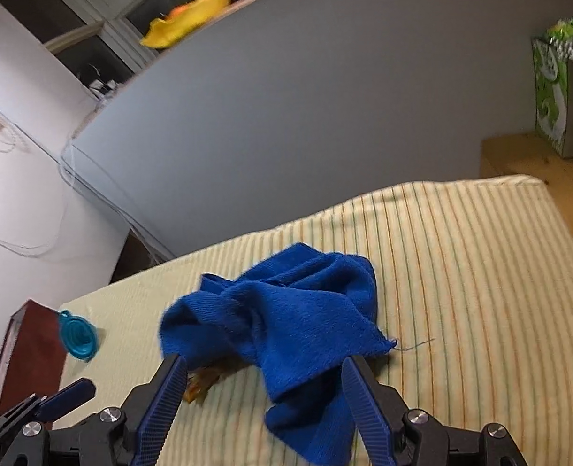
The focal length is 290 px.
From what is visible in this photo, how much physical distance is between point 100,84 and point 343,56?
0.809 metres

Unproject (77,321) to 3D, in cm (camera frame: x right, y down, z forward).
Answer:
(-28.4, 10.9, 30.5)

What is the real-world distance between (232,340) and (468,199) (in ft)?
0.680

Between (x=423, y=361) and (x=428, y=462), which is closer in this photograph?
(x=428, y=462)

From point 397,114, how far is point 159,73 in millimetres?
475

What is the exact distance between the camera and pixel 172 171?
2.173ft

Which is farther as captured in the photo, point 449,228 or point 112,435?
point 449,228

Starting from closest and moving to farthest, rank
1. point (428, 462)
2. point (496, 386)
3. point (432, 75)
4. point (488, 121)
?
1. point (428, 462)
2. point (496, 386)
3. point (432, 75)
4. point (488, 121)

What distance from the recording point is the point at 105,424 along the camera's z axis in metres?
0.056

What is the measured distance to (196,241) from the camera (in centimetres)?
86.5

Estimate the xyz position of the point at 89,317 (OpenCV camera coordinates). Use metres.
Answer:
(-0.315, 0.123, 0.372)

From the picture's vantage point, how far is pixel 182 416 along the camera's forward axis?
19.0 centimetres

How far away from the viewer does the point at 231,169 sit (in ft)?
2.163

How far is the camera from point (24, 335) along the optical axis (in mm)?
294

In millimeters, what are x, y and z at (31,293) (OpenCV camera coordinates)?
(-572, 107, 453)

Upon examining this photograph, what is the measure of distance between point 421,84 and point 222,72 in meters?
0.377

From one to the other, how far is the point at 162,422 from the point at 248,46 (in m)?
0.546

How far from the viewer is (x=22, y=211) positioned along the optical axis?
476 mm

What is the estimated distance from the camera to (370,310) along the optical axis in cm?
17.5

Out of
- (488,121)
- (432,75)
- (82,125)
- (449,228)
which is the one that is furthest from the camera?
(82,125)

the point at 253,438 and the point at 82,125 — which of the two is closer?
the point at 253,438

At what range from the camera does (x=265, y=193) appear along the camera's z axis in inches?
28.13

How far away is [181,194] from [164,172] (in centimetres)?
8.0
